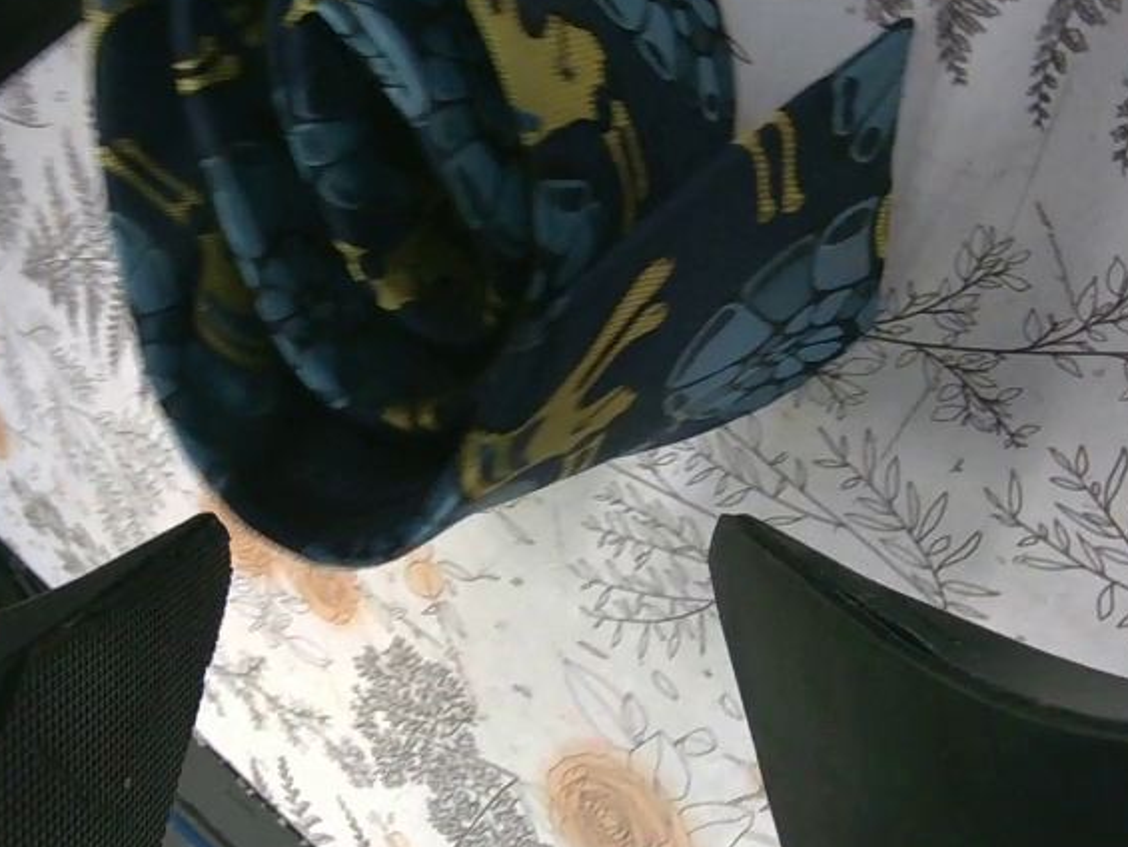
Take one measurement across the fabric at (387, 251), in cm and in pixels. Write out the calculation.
Actual span ≈ 13.4 cm
Endpoints: (118, 251), (883, 251)
Span in the image = 883 − 118 = 765 px
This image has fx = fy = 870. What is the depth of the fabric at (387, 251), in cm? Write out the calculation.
Depth = focal length × actual span / span in the image = 870 × 13.4 / 765 = 15.2 cm
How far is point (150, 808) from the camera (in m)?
0.114
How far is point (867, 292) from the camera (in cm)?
13.7
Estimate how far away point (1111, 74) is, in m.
0.118
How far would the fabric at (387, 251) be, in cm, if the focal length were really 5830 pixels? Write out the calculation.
Depth = focal length × actual span / span in the image = 5830 × 13.4 / 765 = 102.1 cm
